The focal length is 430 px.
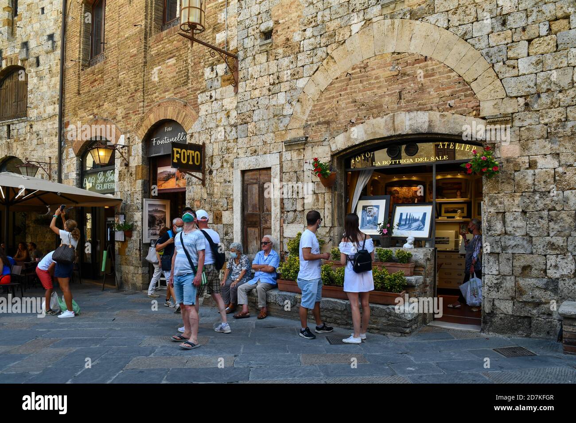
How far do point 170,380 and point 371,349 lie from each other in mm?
2458

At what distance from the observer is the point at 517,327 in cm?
583

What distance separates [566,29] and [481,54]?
3.36 feet

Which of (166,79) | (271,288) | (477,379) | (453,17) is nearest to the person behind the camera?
(477,379)

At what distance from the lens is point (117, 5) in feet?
40.1

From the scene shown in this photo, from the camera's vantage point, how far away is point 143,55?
36.7 ft

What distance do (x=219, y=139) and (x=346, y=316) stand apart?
4.92 metres

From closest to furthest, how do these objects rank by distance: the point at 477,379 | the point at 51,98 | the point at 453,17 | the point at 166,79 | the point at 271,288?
the point at 477,379, the point at 453,17, the point at 271,288, the point at 166,79, the point at 51,98

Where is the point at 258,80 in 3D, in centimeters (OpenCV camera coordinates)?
(-61, -266, 881)

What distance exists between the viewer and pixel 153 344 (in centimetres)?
575

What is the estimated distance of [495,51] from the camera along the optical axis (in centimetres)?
611

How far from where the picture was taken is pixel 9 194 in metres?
9.89

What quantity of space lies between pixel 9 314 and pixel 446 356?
296 inches

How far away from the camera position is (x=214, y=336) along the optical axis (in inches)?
244

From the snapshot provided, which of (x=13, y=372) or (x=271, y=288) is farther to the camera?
(x=271, y=288)

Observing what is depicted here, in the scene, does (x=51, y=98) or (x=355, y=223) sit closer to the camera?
(x=355, y=223)

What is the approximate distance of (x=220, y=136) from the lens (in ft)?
30.9

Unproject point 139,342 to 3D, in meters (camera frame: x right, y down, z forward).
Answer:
(-2.00, 1.77, 5.85)

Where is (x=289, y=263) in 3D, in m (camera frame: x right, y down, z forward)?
(0.03, 0.91, 7.50)

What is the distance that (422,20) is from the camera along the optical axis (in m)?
6.75

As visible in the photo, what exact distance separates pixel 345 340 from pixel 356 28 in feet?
16.9

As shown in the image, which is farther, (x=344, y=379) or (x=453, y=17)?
(x=453, y=17)

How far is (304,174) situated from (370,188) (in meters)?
1.23
